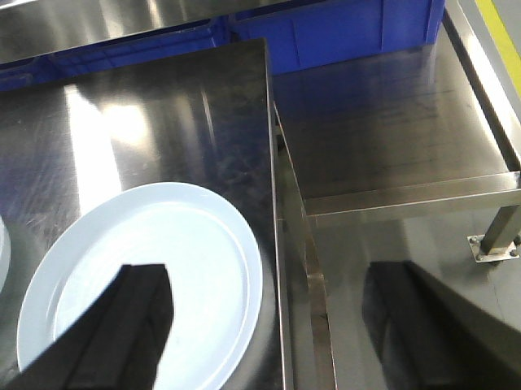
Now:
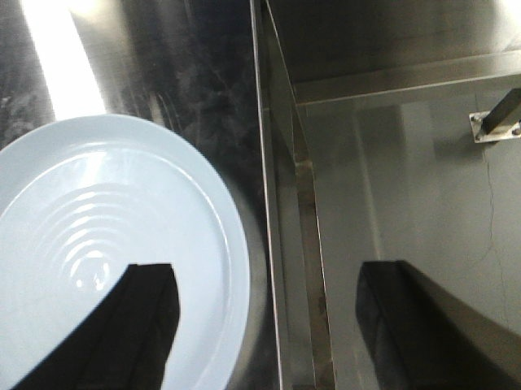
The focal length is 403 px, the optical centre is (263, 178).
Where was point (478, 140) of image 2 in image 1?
[478, 260]
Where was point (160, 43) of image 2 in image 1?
[207, 143]
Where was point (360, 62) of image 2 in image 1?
[360, 183]
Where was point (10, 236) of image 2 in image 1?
[87, 268]
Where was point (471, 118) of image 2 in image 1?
[469, 239]
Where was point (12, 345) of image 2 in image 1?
hidden
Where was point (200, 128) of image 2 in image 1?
[232, 195]
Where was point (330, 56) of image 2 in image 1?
[335, 177]
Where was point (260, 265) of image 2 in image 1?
[270, 286]
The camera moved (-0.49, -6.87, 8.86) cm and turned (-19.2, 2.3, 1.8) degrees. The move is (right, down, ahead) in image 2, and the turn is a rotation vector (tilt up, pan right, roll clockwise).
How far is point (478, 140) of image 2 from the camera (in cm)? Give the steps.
Match in image 1: (478, 260)
Lens distortion: small
Without the rotation = (478, 260) rotated by (19.2, -2.3, -1.8) degrees = (456, 117)
Disparity in y = 117 - 140 = -23 px
Pixels from centre = 117 - 178 = -61 px
Depth = (focal length * move down - pixels from centre * move ahead) / disparity = (403 * (-6.87) - (-61) * 8.86) / (-23) = (-2768.61 - (-540.46)) / (-23) = -2228.15 / (-23) = 96.9 cm
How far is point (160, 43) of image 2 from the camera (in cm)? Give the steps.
Match in image 1: (207, 143)
Lens distortion: small
Without the rotation = (207, 143) rotated by (19.2, -2.3, -1.8) degrees = (181, -1)
Disparity in y = -1 - 43 = -44 px
Pixels from centre = -1 - 178 = -179 px
Depth = (focal length * move down - pixels from centre * move ahead) / disparity = (403 * (-6.87) - (-179) * 8.86) / (-44) = (-2768.61 - (-1585.94)) / (-44) = -1182.67 / (-44) = 26.9 cm
